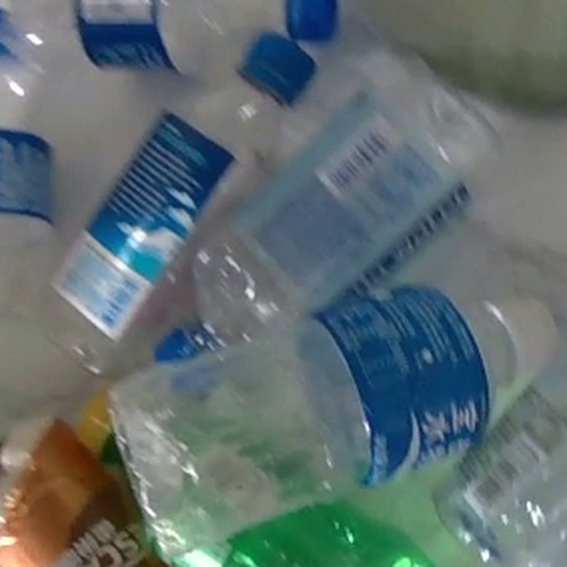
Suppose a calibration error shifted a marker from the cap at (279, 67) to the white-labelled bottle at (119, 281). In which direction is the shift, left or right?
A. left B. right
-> A.
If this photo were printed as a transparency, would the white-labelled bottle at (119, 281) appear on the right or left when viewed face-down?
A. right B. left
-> A.
